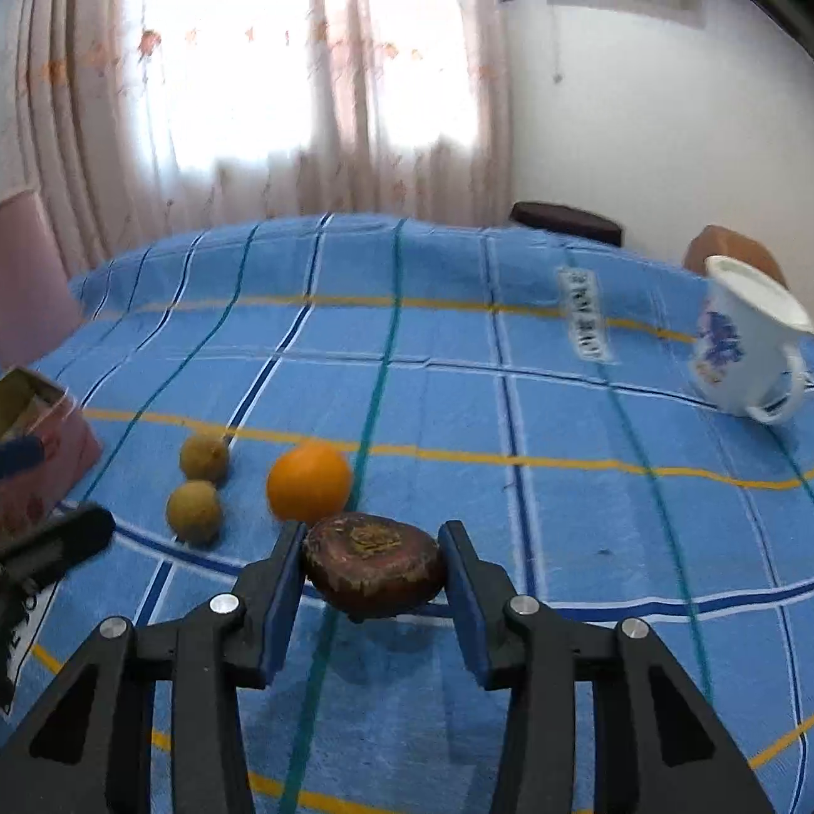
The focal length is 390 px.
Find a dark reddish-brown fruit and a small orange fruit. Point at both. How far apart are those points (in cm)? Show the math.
Dark reddish-brown fruit: pixel (371, 566), depth ≈ 9.8 cm
Small orange fruit: pixel (309, 484), depth ≈ 14.7 cm
Gap across the image ≈ 2.9 cm
Depth gap = 14.7 - 9.8 = 4.9 cm
Total distance = √(gap across the image² + depth gap²) = √(2.9² + 4.9²) = 5.7 cm
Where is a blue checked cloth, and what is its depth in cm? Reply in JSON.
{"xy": [618, 498], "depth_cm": 15.3}
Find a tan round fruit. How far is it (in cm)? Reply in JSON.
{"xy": [194, 513], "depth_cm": 14.8}
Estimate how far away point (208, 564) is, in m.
0.148
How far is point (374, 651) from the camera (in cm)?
12.0
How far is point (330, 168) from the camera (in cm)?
111.8
